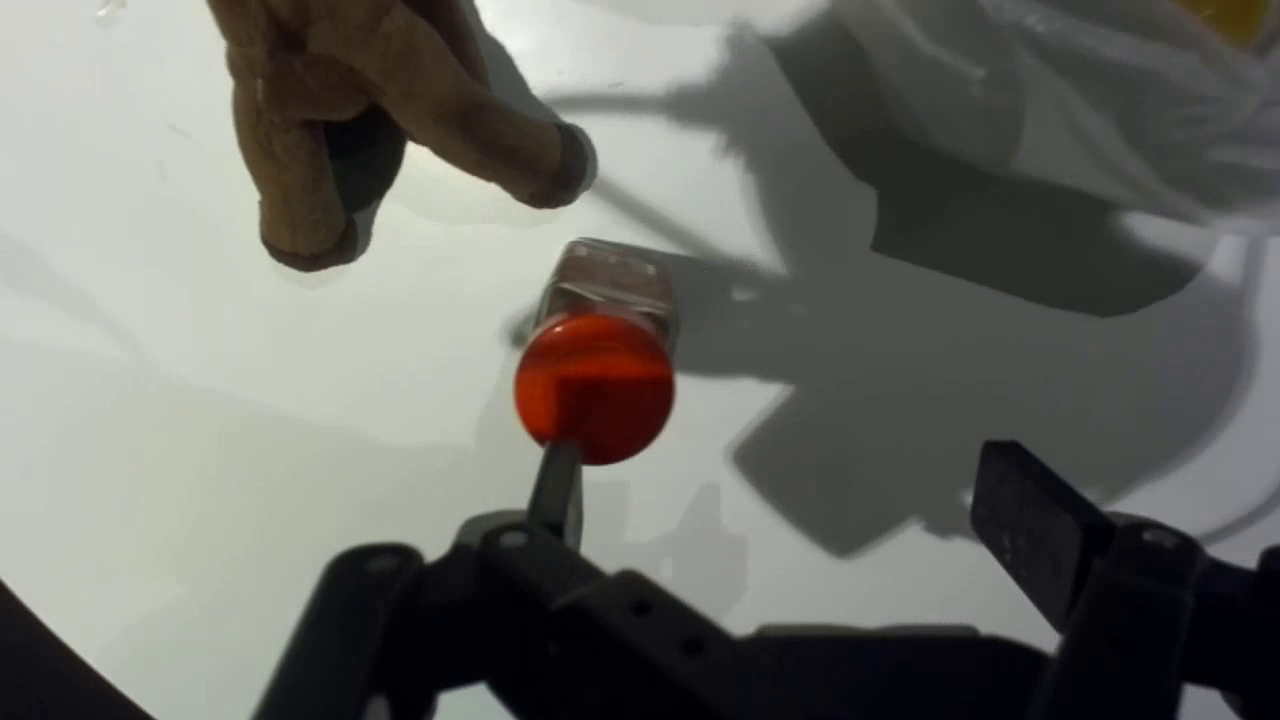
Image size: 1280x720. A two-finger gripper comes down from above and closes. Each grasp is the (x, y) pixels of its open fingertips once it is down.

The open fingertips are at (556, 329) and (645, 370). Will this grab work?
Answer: No

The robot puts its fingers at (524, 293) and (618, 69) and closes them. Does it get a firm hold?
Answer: No

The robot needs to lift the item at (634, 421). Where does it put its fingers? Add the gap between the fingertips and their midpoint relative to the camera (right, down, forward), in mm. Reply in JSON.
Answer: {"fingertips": [[498, 309], [698, 390]], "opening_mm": 65, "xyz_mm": [-12, -4, 220]}

